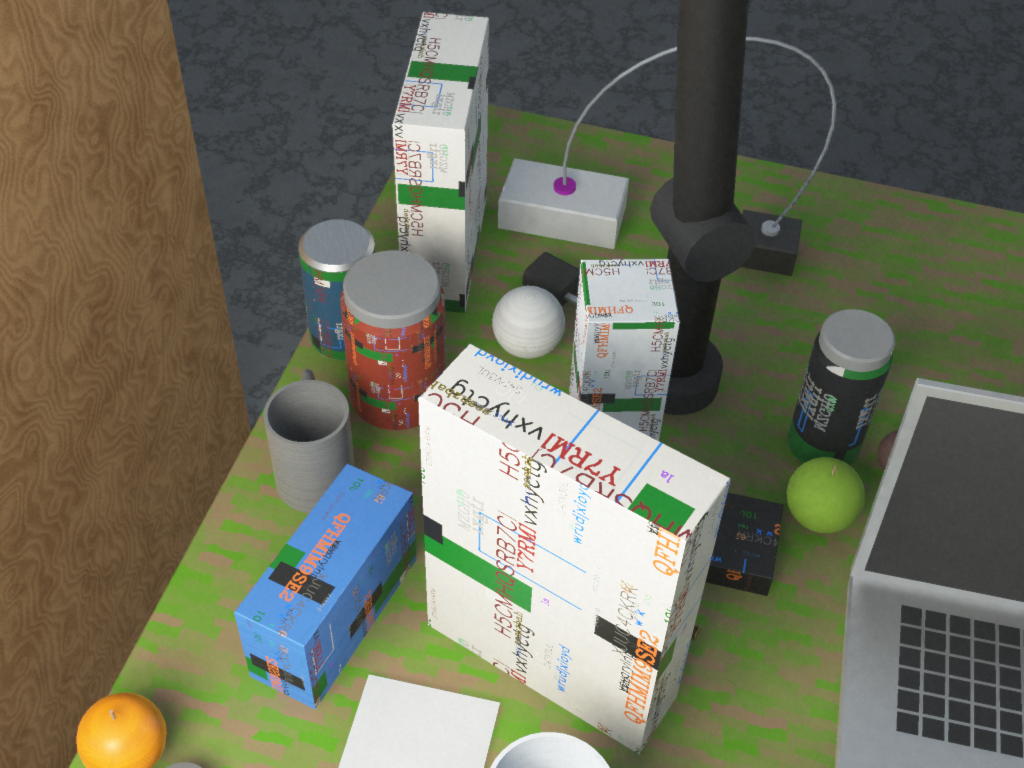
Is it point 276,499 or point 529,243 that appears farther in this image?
point 529,243

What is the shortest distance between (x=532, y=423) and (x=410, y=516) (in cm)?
23.9

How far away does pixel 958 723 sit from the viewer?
100.2 cm

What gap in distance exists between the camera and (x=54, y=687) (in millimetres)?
1660

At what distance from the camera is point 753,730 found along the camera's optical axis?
1007 mm

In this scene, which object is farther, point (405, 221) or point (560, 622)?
point (405, 221)

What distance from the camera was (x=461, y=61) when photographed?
3.862 feet

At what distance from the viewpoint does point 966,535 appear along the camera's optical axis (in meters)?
1.028

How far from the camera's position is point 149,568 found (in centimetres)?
186.1

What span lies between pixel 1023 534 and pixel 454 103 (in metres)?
0.574

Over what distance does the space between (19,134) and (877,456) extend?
2.838ft

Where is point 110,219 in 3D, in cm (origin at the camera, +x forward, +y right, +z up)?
(152.2, -45.6, 18.7)

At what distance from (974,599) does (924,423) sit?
0.641 ft

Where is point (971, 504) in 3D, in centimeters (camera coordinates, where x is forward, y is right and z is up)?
(100.6, 34.5, -9.0)

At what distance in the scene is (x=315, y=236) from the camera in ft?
3.836

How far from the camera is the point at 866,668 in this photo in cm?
103.0

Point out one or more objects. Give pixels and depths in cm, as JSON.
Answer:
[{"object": "box", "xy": [625, 340], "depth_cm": 98.3}, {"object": "can", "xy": [327, 277], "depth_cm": 115.3}]
